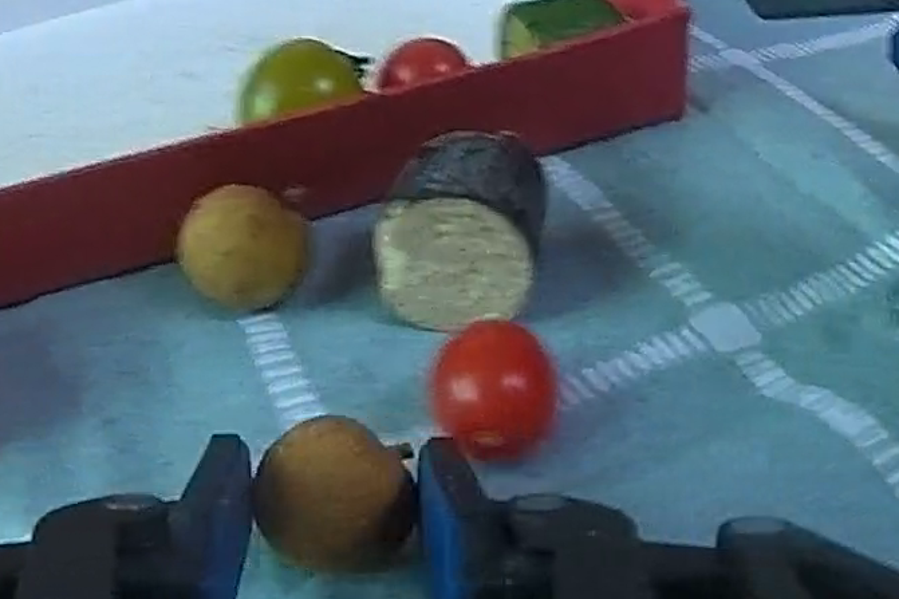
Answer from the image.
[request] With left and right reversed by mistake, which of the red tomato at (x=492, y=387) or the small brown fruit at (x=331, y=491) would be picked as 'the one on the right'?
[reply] The small brown fruit.
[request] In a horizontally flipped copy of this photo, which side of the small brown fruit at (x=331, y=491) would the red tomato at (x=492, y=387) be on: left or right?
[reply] Left.
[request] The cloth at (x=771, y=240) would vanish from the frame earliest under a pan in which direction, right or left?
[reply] Left.
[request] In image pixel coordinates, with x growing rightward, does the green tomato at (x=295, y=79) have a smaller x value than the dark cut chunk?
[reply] Yes.
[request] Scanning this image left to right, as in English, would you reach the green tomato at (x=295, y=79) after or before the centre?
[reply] Before.
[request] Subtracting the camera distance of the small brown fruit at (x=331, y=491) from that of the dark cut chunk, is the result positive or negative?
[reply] Positive.
